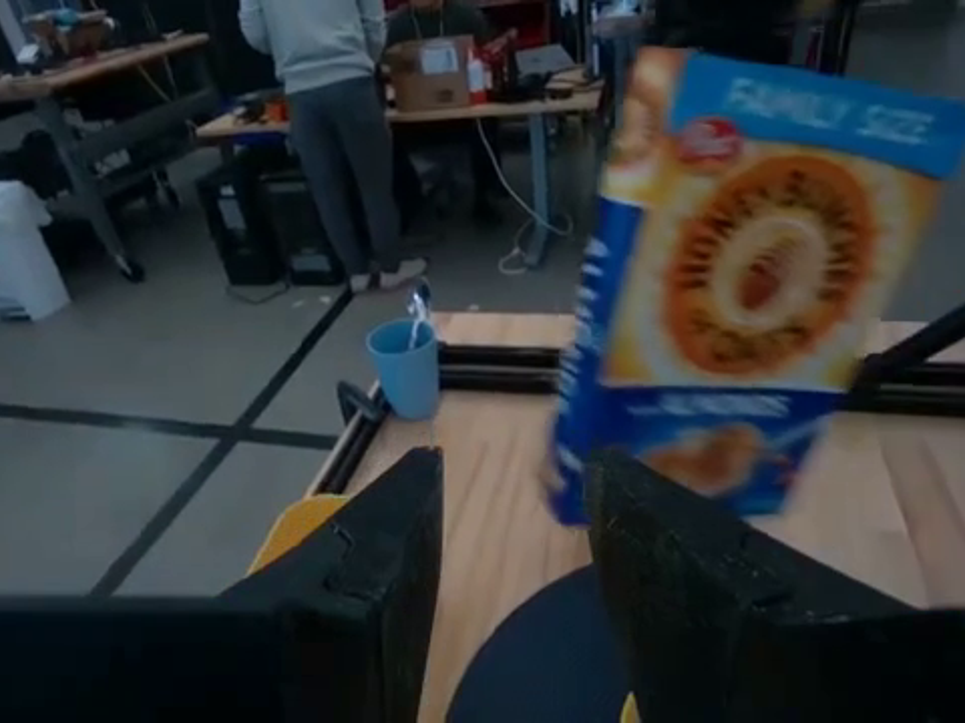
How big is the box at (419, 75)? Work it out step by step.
Real span: about 30.4 cm
Edge pixels: (390, 78), (464, 71)
Span in the image = sqrt((464 - 390)^2 + (78 - 71)^2) = 74 px
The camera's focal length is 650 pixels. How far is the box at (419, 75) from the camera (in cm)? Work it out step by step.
Depth = focal length * real span / span in the image = 650 * 30.4 / 74 = 267.0 cm
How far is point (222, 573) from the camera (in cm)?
170.0
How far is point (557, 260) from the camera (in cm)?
296.9
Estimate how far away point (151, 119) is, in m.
3.475
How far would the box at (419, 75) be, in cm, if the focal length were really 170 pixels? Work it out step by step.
Depth = focal length * real span / span in the image = 170 * 30.4 / 74 = 69.8 cm
